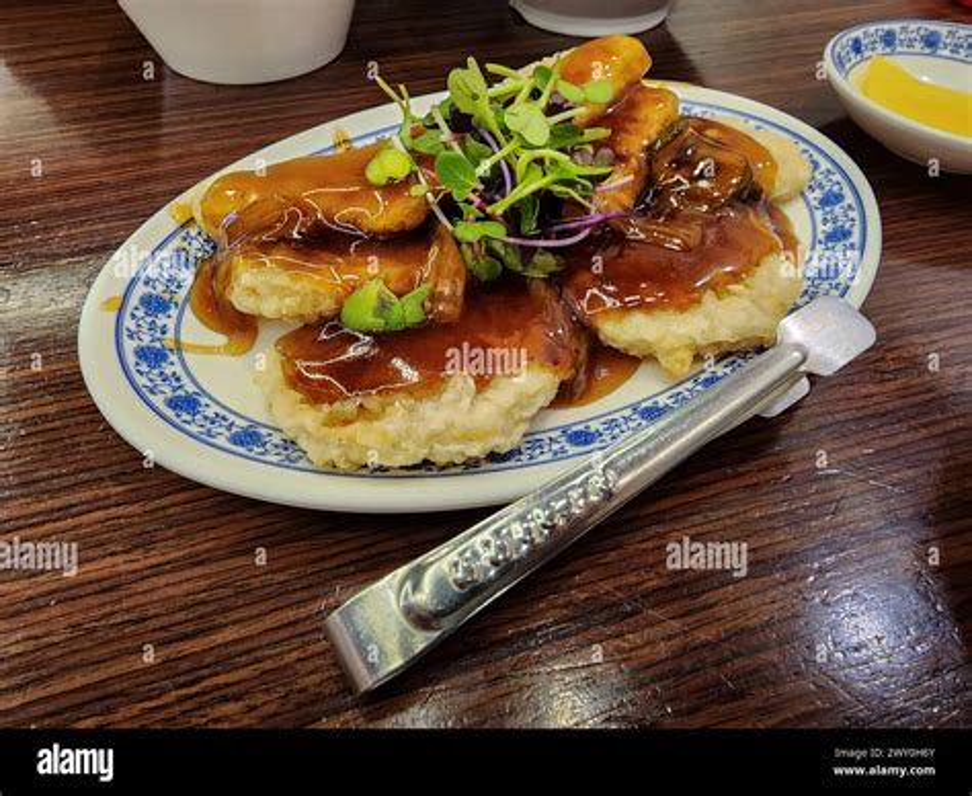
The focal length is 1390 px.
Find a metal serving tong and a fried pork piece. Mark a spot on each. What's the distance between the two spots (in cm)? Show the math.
Metal serving tong: pixel (579, 501), depth ≈ 39.0 cm
Fried pork piece: pixel (425, 382), depth ≈ 41.4 cm
Gap across the image ≈ 5.6 cm
Depth gap = 41.4 - 39.0 = 2.4 cm
Total distance = √(gap across the image² + depth gap²) = √(5.6² + 2.4²) = 6.1 cm
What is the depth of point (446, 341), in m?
0.424
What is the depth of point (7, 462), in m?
0.441
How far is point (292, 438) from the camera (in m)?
0.419
